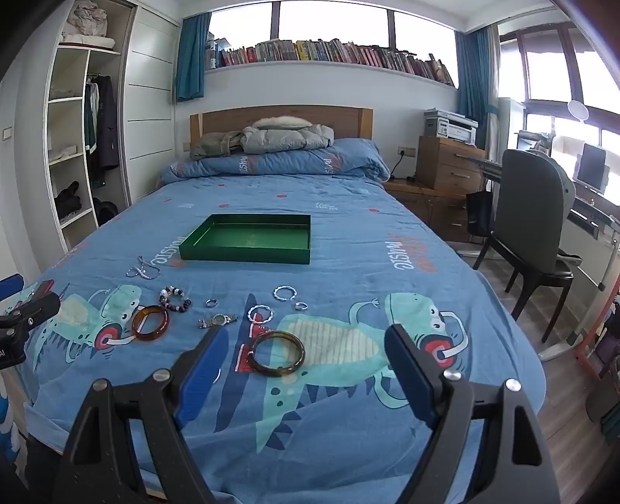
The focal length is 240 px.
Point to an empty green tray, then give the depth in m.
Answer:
(248, 254), 0.485 m

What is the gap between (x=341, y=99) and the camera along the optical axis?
1616mm

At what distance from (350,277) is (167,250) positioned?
453 mm

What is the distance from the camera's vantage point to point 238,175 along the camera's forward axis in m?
1.436

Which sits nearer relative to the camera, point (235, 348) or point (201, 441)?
point (201, 441)

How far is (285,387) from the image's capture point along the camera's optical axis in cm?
25.8

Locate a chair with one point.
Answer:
(531, 237)

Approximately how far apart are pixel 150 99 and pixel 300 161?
1389mm

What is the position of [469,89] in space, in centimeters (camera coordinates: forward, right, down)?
(133.0, 145.6, -154.2)

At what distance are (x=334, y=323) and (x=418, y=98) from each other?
7.027ft

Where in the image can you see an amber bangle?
(150,323)

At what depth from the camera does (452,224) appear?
5.567 ft

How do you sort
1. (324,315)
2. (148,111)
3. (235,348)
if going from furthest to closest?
(148,111) → (324,315) → (235,348)

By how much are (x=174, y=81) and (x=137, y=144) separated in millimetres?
781

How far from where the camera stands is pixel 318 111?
163.4 centimetres

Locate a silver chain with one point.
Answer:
(142, 270)

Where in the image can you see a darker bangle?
(276, 354)

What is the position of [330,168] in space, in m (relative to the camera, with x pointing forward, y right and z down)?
(1.419, 0.150, -0.586)

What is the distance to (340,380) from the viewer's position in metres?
0.267

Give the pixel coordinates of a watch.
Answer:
(218, 321)

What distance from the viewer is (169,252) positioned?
0.523m

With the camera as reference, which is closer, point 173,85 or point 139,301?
point 139,301

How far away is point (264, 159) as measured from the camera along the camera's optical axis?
54.99 inches
